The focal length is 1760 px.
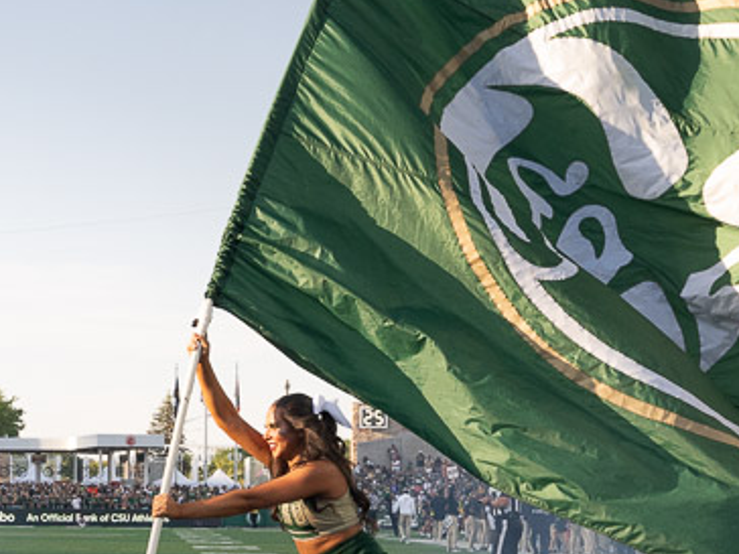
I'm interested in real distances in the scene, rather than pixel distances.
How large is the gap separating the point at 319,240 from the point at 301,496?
38.2 inches

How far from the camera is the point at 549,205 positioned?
660 cm

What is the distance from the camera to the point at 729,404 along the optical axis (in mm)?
6355

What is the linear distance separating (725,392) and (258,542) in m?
35.2

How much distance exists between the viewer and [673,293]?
21.3ft

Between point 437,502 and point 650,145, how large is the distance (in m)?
40.8

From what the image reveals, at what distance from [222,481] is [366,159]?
5859 cm

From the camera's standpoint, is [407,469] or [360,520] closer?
[360,520]

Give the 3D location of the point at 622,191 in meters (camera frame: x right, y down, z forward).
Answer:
(0.93, -0.32, 6.58)

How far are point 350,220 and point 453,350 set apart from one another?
64 centimetres

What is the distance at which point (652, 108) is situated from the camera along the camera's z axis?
6.63 metres

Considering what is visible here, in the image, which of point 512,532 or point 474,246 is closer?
point 474,246

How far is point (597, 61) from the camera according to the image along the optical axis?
662 cm

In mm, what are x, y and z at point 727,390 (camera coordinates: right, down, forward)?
(1285, 410, 6391)

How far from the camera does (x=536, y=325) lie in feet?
21.1

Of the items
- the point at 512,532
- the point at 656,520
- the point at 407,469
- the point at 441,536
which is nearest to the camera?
the point at 656,520

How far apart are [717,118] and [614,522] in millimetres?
1602

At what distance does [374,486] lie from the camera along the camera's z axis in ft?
198

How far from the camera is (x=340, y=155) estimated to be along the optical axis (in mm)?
6702

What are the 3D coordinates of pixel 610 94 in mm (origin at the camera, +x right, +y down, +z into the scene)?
(893, -679, 6616)

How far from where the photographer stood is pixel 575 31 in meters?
6.66

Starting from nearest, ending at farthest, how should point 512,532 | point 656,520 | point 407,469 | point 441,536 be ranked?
point 656,520 < point 512,532 < point 441,536 < point 407,469

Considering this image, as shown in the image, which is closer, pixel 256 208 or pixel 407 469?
pixel 256 208
